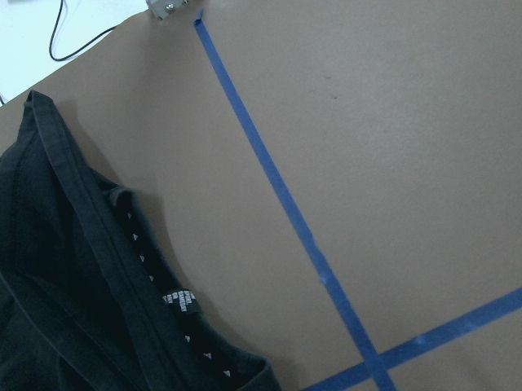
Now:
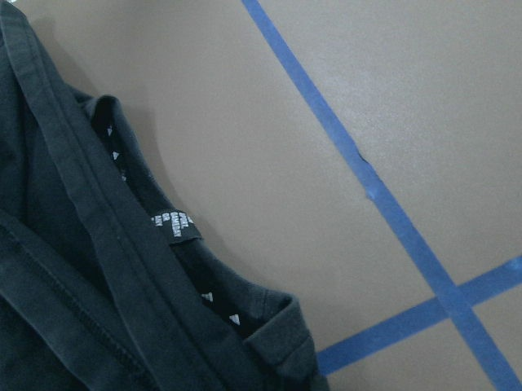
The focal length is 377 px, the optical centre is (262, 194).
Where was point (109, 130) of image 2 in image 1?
[129, 214]
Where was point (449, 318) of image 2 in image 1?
[372, 378]
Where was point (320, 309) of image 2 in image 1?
[285, 367]
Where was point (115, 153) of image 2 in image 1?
[134, 235]
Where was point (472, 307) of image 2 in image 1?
[387, 370]
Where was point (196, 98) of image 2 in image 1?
[195, 187]
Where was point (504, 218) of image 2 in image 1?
[415, 304]
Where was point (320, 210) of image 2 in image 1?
[287, 291]
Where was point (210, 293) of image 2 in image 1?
[209, 353]
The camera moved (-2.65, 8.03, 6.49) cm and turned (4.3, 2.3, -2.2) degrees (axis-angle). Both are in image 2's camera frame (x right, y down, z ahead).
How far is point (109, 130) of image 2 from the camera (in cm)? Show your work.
Same point in image 1: (129, 214)
Lens distortion: small
Corrected for the turn = (129, 214) rotated by (-4.3, -2.3, 2.2) degrees = (110, 238)
Shift in y = 238 - 130 = 108 px
Pixels from centre = 238 - 194 = 44 px
Depth = (focal length * move down - pixels from centre * move ahead) / shift = (377 * 8.03 - 44 * 6.49) / 108 = (3027.31 - 285.56) / 108 = 2741.75 / 108 = 25.4 cm
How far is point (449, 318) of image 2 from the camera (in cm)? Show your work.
Same point in image 1: (372, 378)
Lens distortion: small
Corrected for the turn = (372, 378) rotated by (-4.3, -2.3, 2.2) degrees = (352, 416)
Shift in y = 416 - 318 = 98 px
Pixels from centre = 416 - 194 = 222 px
Depth = (focal length * move down - pixels from centre * move ahead) / shift = (377 * 8.03 - 222 * 6.49) / 98 = (3027.31 - 1440.78) / 98 = 1586.53 / 98 = 16.2 cm
